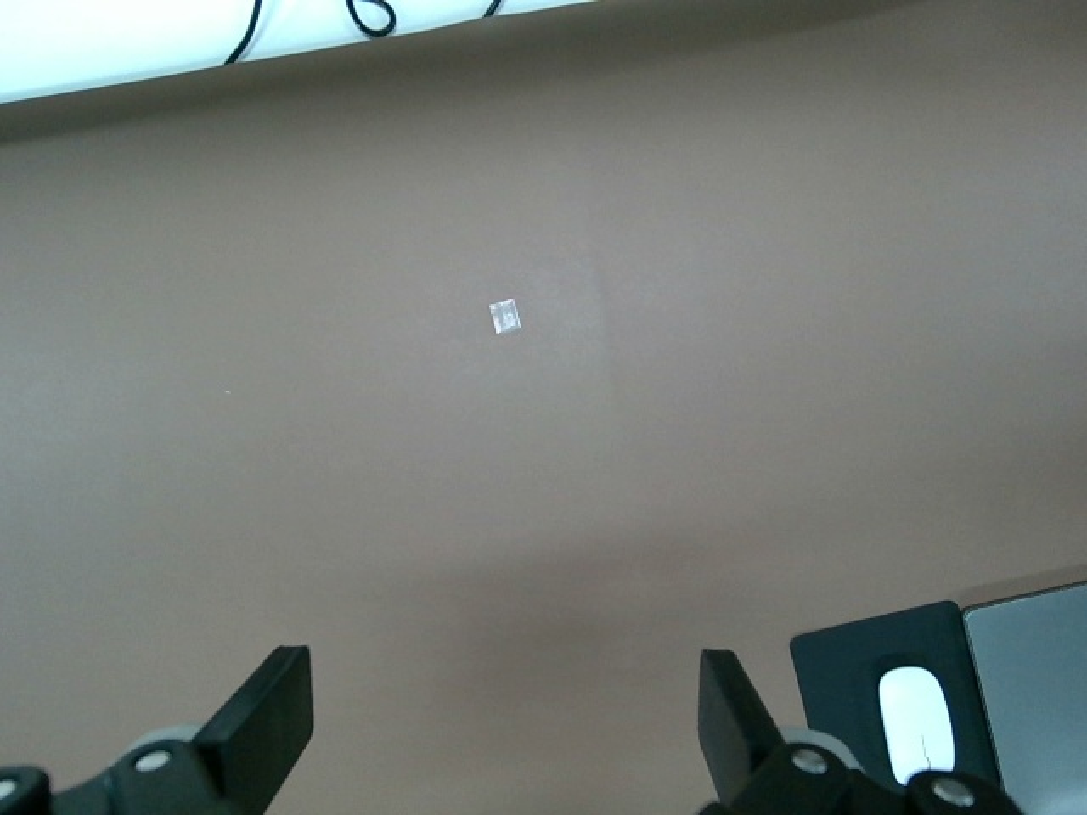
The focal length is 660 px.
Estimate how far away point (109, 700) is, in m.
0.649
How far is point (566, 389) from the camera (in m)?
0.626
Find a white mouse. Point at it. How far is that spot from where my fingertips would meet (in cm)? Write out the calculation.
Where the fingertips would meet: at (507, 663), depth ≈ 16.4 cm
White mouse: at (919, 734), depth ≈ 61.0 cm
Ahead = object depth − fingertip depth = 61.0 − 16.4 = 44.6 cm
Right of the fingertips ≈ 35.7 cm
Down from the fingertips ≈ 23.6 cm
Total distance = √(ahead² + right² + down²) = √(44.6² + 35.7² + 23.6²) = 61.8 cm
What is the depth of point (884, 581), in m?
0.619
